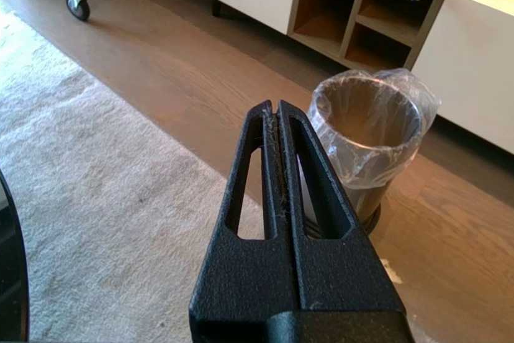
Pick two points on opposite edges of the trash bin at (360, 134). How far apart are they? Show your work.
Actual size ≈ 19.7 cm
Endpoints: (310, 105), (408, 163)
Apparent size = sqrt((408 - 310)^2 + (163 - 105)^2) = 114 px
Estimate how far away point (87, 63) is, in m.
1.270
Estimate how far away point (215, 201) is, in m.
0.948
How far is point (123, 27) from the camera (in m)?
1.423
